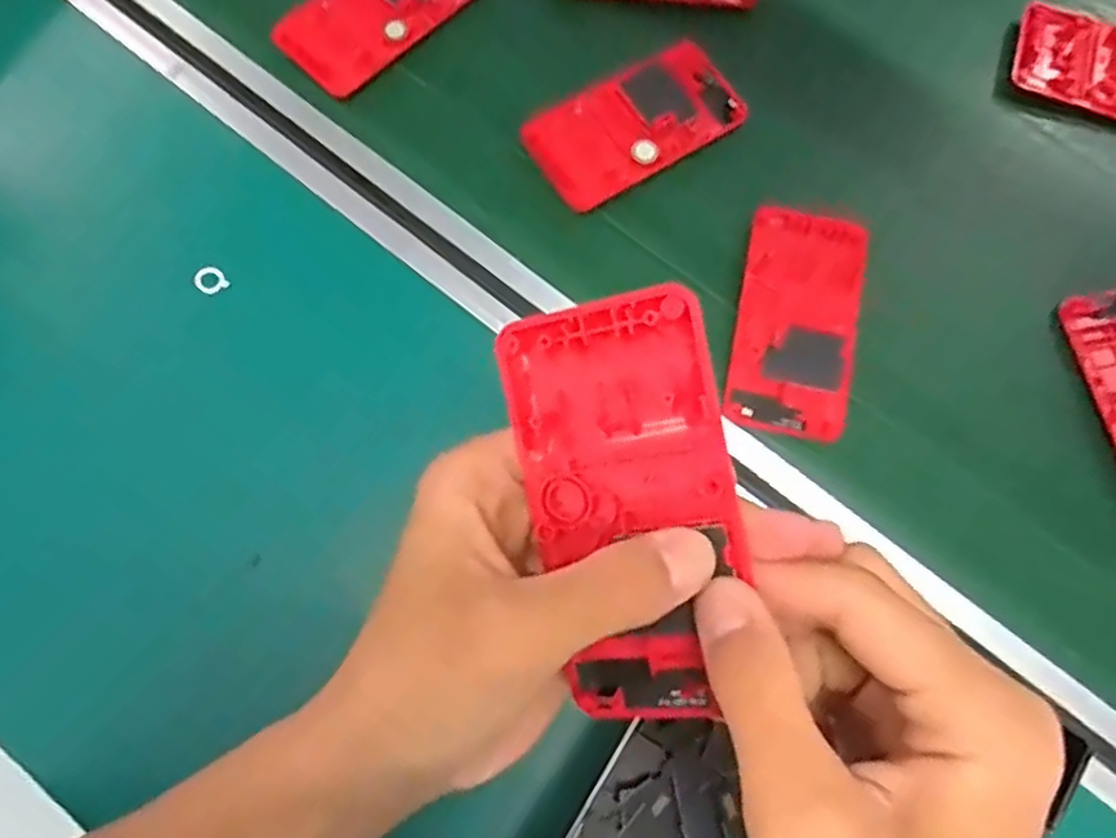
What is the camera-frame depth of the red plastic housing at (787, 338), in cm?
41.1
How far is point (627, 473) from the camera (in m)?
0.215
